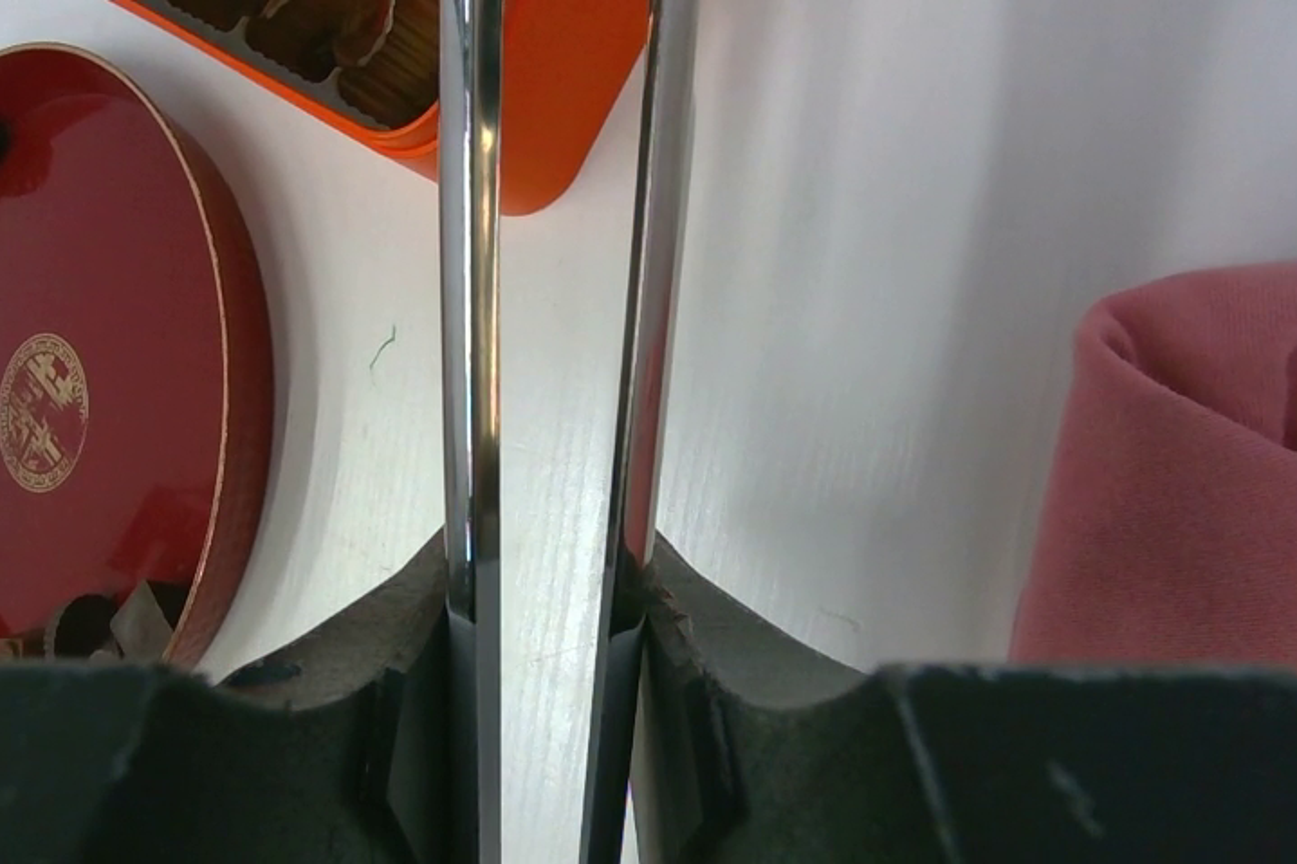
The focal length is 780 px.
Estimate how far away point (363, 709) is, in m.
0.058
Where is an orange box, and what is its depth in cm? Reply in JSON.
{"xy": [572, 44], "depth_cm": 19.1}
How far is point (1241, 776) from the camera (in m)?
0.032
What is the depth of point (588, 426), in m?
0.220
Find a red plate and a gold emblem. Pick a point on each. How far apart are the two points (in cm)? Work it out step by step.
Red plate: at (56, 275), depth ~ 34.1 cm
Gold emblem: at (40, 397), depth ~ 34.2 cm
Gap in the image plane ~ 5.5 cm
Depth gap = 34.2 - 34.1 = 0.1 cm
Total distance = sqrt(gap in the image plane**2 + depth gap**2) = sqrt(5.5**2 + 0.1**2) = 5.5 cm
